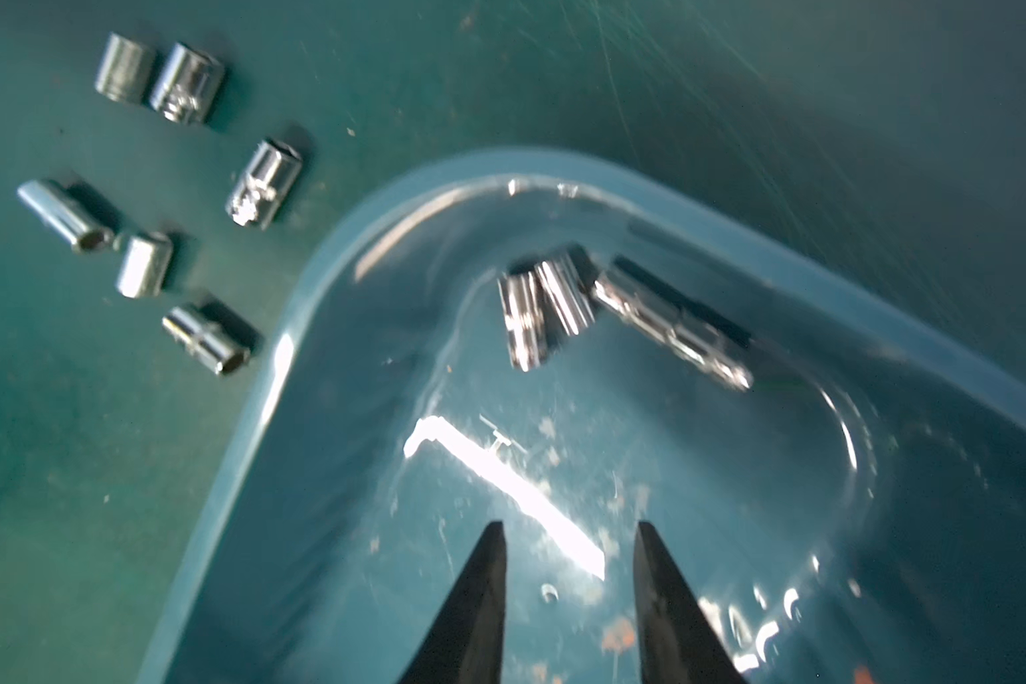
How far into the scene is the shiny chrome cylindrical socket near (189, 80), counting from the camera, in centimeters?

14.3 cm from the camera.

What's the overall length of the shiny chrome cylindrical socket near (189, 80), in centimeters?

Somewhere around 2.3 cm.

